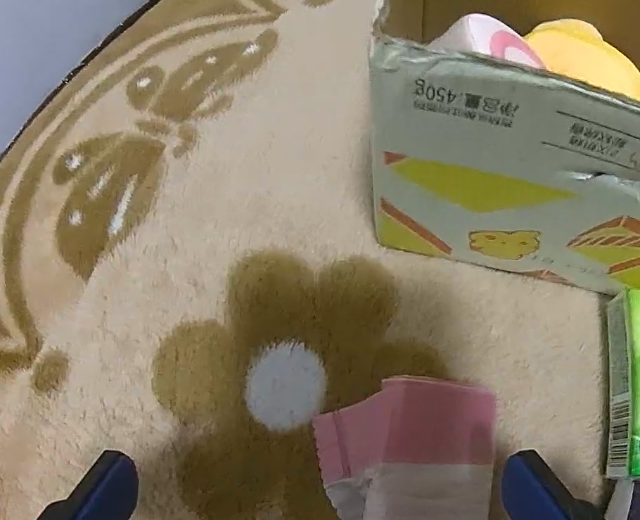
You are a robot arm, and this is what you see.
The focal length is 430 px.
Need the farther of the surface at (58,90) and the surface at (170,393) from the camera.
Answer: surface at (58,90)
What distance is the surface at (150,207) from the camera at? (in m) Leave out the unit.
Answer: 0.213
Please report the distance between the lens and the surface at (131,433). (in m) Leave out the unit.
Answer: 0.157
The surface at (510,59) and the surface at (141,155): which one is nearer to the camera?
Answer: surface at (510,59)
0.4 meters: is the surface at (498,15) farther than that from the camera? (Y/N)
Answer: N
